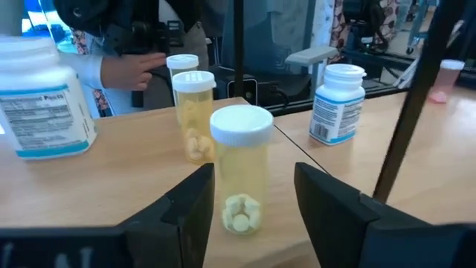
Identify the small medicine bottle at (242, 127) and give its position relative to the camera as x, y, z in mm, using the axes x right, y down, z forward.
Answer:
(2, -2, 94)
